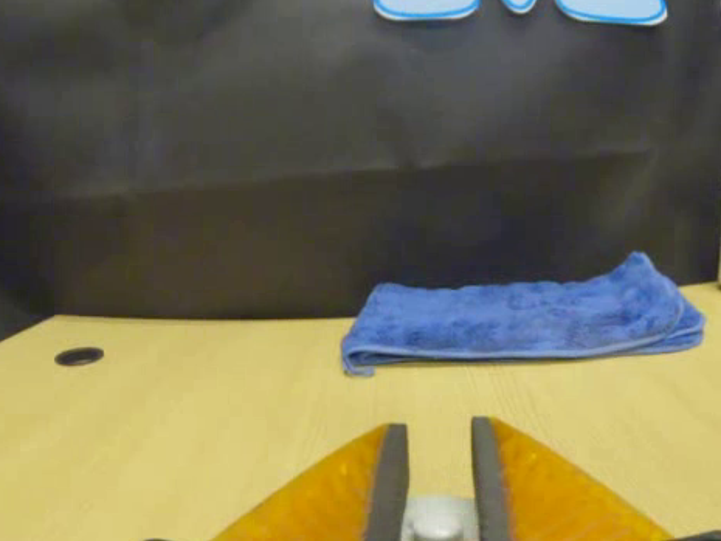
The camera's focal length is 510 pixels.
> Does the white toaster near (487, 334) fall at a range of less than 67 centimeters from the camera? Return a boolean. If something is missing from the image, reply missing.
missing
> Which one's nearer, the wooden table near (132, 436) or the surface at (389, 526)? If something is missing from the image, reply missing.
The surface at (389, 526) is nearer the lens.
